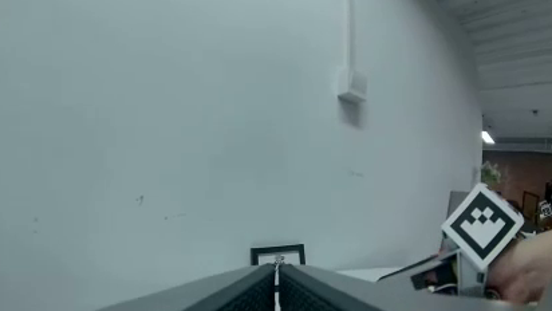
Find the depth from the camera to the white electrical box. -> Close to 53.3 cm.
